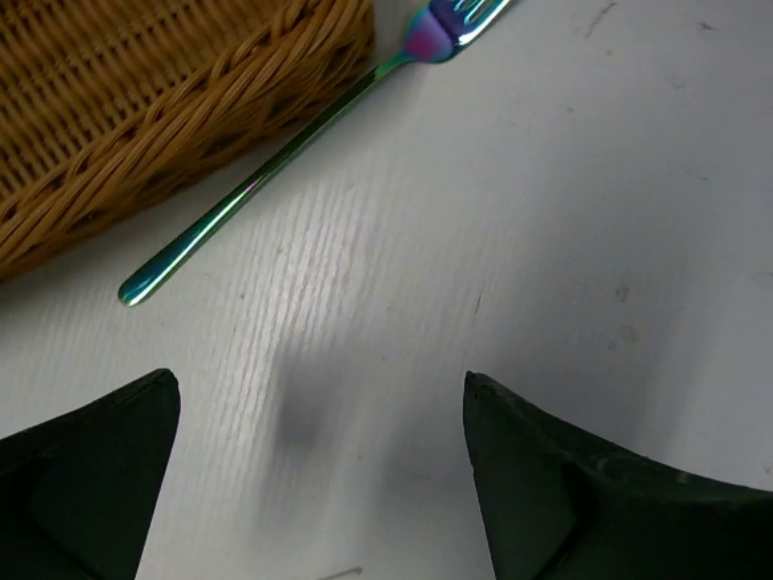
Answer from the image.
Q1. After a 6 centimetres push forward along its pointing axis, is the end effector still shy of the brown wicker tray at (73, 112)? (yes/no)
A1. Yes

Q2. Is the brown wicker tray at (73, 112) found on the right side of the jaws from the camera's view? (yes/no)
A2. No

